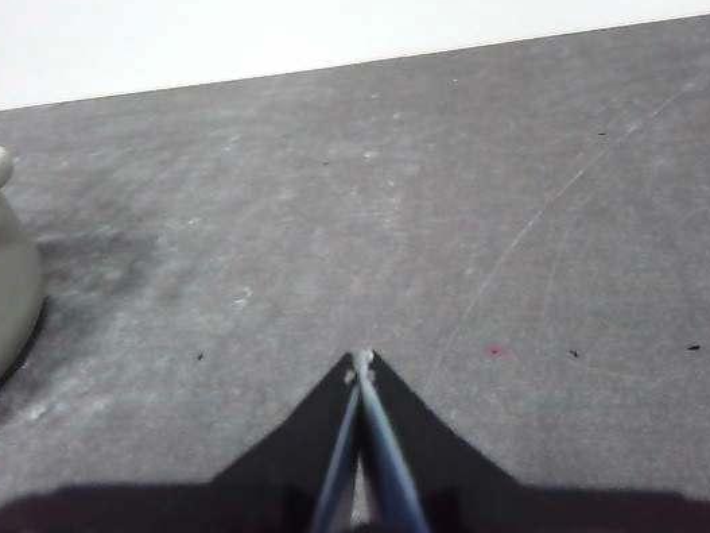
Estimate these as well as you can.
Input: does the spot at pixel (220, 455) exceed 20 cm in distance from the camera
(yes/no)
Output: yes
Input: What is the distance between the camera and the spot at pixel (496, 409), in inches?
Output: 10.6 in
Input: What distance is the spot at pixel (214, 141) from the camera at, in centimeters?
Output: 60.7 cm
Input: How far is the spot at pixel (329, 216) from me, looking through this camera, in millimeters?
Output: 440 mm
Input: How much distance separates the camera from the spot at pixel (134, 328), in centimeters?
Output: 36.9 cm
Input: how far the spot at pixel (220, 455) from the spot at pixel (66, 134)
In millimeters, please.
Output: 563 mm
